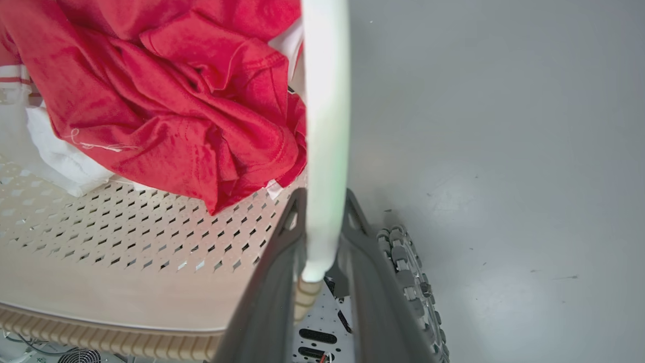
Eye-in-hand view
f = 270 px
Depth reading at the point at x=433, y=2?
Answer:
364 mm
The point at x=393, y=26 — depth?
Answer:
384 mm
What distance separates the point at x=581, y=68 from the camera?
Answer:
374 mm
